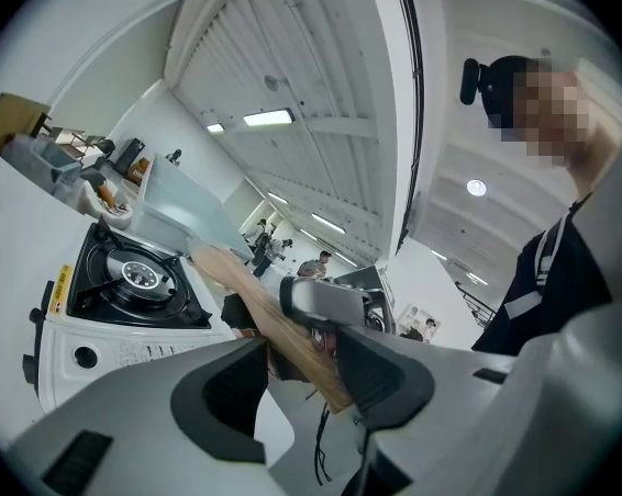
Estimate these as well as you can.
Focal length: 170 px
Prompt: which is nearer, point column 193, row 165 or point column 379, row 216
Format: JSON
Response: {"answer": "point column 379, row 216"}

